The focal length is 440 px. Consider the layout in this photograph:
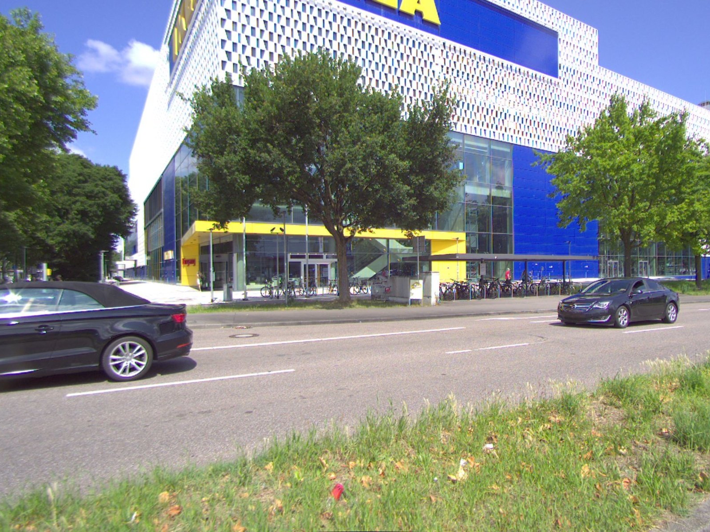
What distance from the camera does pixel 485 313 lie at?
16158 mm

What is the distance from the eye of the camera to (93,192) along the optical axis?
5903 centimetres

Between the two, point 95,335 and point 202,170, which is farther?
point 202,170

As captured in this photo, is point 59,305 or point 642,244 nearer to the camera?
point 59,305

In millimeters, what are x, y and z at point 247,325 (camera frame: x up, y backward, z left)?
(-1595, -12232, 2984)

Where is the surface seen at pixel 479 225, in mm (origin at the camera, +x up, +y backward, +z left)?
(5274, -58783, -16897)

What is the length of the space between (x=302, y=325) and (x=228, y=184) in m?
6.88

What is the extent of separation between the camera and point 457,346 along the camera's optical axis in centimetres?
808

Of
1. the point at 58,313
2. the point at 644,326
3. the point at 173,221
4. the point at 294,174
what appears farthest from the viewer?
the point at 173,221

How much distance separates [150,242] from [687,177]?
7575 cm

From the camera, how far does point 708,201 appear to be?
92.3ft

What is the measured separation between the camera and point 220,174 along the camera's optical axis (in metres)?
17.5

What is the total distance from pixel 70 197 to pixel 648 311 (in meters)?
65.2

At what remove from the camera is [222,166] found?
1568 centimetres

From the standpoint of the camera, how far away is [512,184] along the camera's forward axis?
49.4 m

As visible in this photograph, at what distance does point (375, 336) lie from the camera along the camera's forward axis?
382 inches

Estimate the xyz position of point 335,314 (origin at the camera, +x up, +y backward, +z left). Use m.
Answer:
(-1.62, -15.31, 0.66)

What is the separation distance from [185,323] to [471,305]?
1461 centimetres

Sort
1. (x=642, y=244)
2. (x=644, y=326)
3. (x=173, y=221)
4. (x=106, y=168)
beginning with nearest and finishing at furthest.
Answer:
(x=644, y=326), (x=642, y=244), (x=173, y=221), (x=106, y=168)

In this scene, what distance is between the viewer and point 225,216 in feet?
60.4

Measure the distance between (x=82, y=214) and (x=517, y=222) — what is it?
55821mm

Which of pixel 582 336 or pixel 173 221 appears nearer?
pixel 582 336

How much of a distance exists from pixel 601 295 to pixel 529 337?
481 cm
